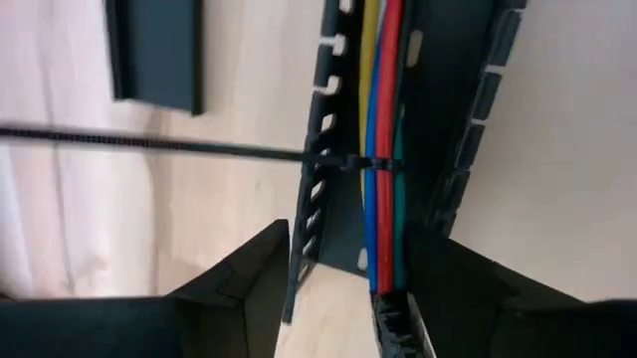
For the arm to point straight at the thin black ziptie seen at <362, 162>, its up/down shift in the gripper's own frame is 3 cm up.
